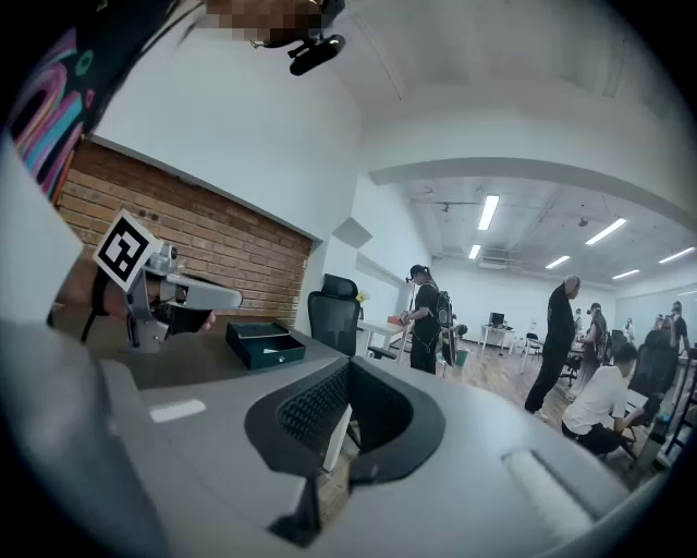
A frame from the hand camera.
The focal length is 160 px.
A straight line from the spot at [310, 294] to the box located at [264, 344] would be 52.3 cm long.
Comparing the box located at [264, 344] and the spot at [293, 229], the smaller distance from the camera belongs to the box located at [264, 344].
The actual distance between the spot at [399, 265] and the spot at [368, 395] is close to 267.2 cm.
From the viewpoint, the spot at [260, 280] is farther than the spot at [368, 395] by approximately 93.1 cm.
